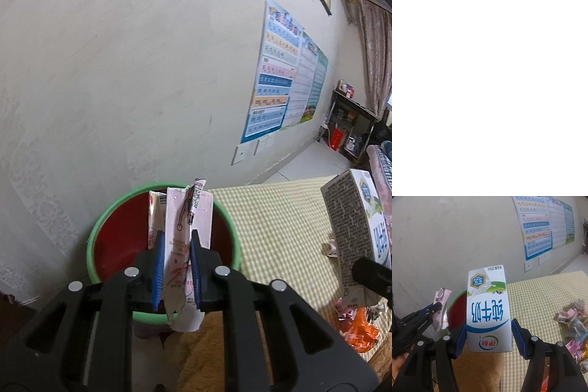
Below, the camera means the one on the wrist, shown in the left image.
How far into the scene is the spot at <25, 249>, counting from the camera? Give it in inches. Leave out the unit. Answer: 12.3
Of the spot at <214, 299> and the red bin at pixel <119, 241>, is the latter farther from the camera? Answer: yes
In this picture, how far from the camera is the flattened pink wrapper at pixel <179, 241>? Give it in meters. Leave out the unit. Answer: 0.120
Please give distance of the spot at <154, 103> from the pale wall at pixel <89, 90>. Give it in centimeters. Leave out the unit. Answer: 14.7
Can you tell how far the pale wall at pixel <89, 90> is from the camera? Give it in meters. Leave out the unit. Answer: 0.243
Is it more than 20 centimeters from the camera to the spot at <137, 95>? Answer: yes
